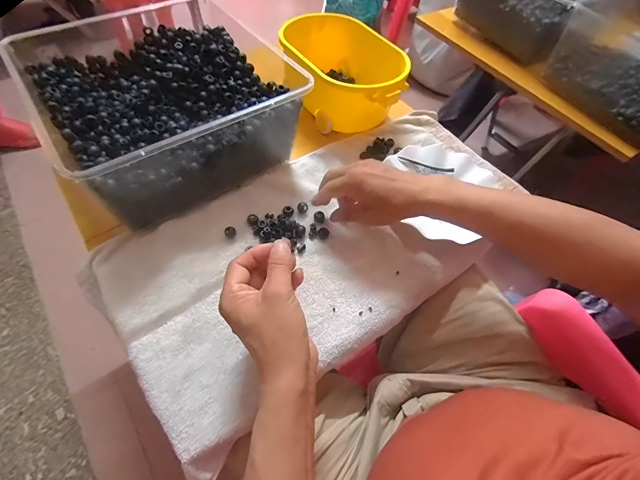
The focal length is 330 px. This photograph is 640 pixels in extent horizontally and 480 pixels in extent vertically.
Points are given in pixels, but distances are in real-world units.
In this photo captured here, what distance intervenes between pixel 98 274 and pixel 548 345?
0.582 metres

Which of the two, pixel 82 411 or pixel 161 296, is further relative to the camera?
pixel 82 411

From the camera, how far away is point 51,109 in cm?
38.9

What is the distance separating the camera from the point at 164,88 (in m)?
0.470

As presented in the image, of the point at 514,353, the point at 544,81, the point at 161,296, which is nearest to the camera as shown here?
the point at 161,296

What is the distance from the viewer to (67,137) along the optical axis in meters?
0.375

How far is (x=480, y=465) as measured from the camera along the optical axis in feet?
0.875

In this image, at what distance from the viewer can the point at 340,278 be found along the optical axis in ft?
1.388

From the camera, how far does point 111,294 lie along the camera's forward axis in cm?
37.7

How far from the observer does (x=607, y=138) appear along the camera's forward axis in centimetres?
66.6

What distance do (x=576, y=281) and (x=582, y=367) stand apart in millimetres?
136

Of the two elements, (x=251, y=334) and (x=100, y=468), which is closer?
(x=251, y=334)

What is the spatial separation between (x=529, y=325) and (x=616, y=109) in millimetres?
513

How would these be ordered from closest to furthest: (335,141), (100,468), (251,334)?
(251,334) → (335,141) → (100,468)

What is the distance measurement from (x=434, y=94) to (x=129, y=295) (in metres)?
1.650

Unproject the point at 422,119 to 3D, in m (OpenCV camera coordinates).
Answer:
(0.187, -0.222, 0.608)

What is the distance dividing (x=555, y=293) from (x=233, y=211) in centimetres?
45.5

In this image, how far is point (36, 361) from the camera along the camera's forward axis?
2.564 ft

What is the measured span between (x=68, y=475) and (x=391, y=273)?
31.65 inches

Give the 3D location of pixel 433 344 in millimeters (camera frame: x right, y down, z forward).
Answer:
(158, 146, 464)

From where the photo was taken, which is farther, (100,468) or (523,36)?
(523,36)

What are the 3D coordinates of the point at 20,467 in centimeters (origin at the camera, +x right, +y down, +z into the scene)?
(-63.9, 48.5, 67.0)

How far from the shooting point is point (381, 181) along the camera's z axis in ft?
1.242
